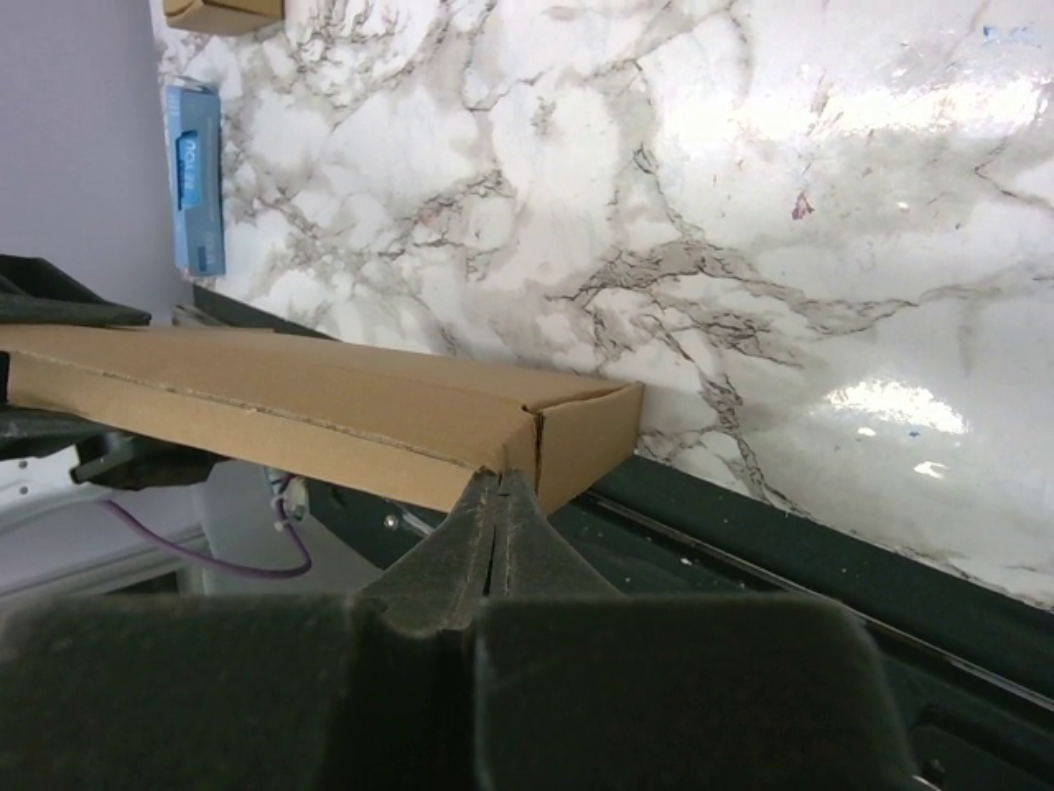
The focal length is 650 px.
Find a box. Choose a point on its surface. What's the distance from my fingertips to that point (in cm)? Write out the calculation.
Where the fingertips would meet: pixel (504, 484), depth ≈ 14.9 cm
Box: pixel (331, 414), depth ≈ 17.8 cm
Forward = object depth - fingertip depth = 17.8 - 14.9 = 2.9 cm
Right of the fingertips ≈ -4.9 cm
Down from the fingertips ≈ -1.5 cm
Distance = √(forward² + right² + down²) = √(2.9² + (-4.9)² + (-1.5)²) = 5.9 cm
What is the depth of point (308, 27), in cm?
42.5
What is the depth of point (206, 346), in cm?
21.1
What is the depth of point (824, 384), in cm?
22.1
